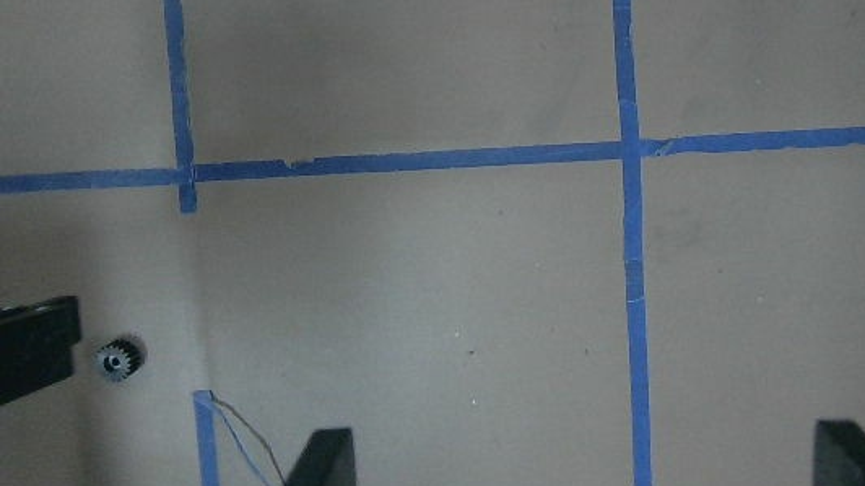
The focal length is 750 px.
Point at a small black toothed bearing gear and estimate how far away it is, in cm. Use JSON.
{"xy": [117, 360], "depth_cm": 42.3}
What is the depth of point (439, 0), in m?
0.410
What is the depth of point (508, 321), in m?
0.423
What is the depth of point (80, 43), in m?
0.412
